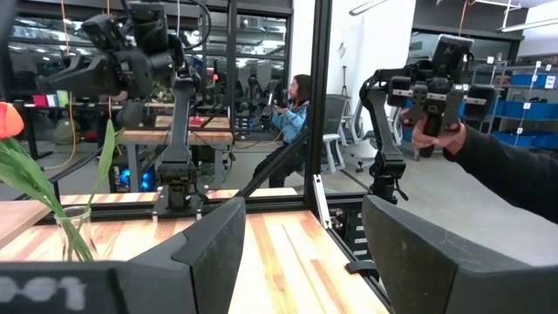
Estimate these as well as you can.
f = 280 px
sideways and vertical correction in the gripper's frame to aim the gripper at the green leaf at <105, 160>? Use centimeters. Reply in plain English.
To center the green leaf at <105, 160> on the tool axis, the gripper moves 27.8 centimeters to the left and 9.3 centimeters down.
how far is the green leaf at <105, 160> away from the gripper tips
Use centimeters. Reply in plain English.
The green leaf at <105, 160> lies roughly 42.3 centimeters from the fingertips.
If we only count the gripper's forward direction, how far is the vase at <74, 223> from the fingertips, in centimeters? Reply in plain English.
The forward distance from the fingertips along the approach axis to the vase at <74, 223> is 25.9 centimeters.
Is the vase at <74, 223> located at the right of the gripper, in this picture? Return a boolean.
False
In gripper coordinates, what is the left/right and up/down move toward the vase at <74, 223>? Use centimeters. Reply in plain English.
To line the gripper up with the vase at <74, 223> in its own frame, it should move 31.7 centimeters to the left and 17.5 centimeters down.
